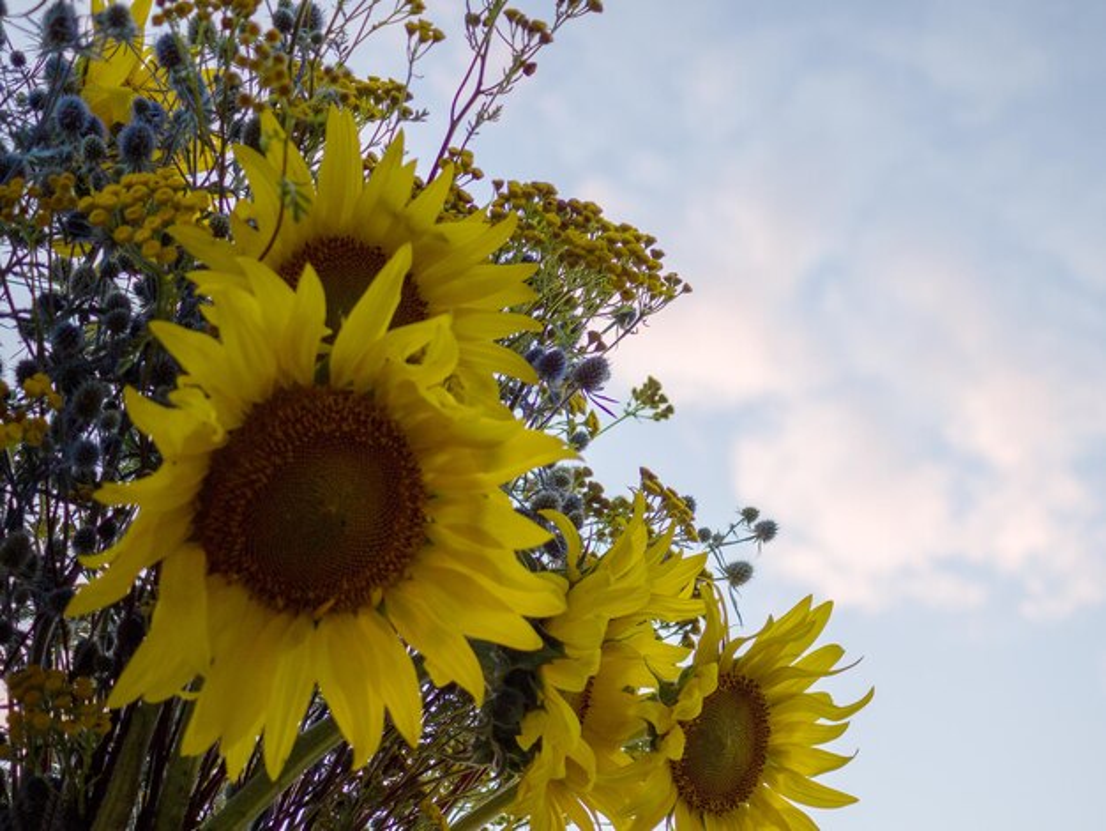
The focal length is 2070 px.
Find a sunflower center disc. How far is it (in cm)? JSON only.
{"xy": [313, 503], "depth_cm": 68.0}
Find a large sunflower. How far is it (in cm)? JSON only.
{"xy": [322, 522], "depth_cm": 68.0}
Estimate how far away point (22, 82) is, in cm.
89.5
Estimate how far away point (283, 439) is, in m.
0.672
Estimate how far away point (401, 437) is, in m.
0.687
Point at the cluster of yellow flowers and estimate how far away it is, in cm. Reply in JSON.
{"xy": [145, 211], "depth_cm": 77.7}
